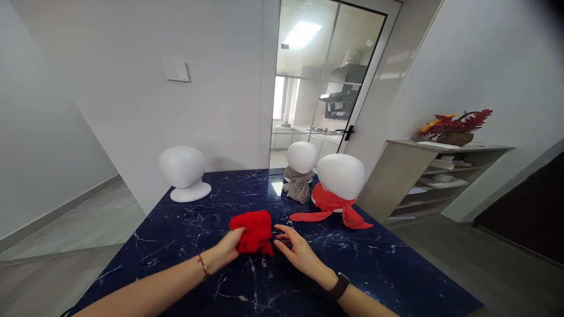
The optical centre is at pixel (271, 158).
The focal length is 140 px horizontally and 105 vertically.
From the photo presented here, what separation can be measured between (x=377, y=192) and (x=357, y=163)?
1.069 metres

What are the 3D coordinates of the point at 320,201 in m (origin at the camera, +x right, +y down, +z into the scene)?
(0.198, 0.228, 0.547)

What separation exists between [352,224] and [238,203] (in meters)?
0.429

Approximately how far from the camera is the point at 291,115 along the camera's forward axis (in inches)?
124.17

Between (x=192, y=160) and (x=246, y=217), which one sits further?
(x=192, y=160)

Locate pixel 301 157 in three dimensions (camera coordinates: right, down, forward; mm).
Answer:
(149, -13, 670)

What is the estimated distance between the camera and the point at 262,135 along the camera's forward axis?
0.803 m

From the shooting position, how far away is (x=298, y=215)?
1.636ft

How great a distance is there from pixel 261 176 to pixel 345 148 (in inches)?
37.78

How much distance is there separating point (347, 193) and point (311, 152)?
29.6 cm

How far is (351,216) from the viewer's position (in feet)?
1.525

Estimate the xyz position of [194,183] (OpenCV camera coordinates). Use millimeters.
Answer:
(-306, 128, 548)

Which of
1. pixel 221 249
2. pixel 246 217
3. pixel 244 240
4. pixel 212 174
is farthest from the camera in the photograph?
pixel 212 174

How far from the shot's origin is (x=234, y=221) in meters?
0.382

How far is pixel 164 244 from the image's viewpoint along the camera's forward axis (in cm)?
39.7

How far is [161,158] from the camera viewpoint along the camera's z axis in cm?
51.1

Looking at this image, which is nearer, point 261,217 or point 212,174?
point 261,217

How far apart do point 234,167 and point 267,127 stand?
0.377m

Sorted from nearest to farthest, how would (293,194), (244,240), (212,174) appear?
1. (244,240)
2. (293,194)
3. (212,174)

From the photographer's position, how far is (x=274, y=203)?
1.898ft

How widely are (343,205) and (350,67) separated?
2.437m

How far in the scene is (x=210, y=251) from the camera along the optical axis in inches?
11.53

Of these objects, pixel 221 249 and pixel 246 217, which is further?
pixel 246 217
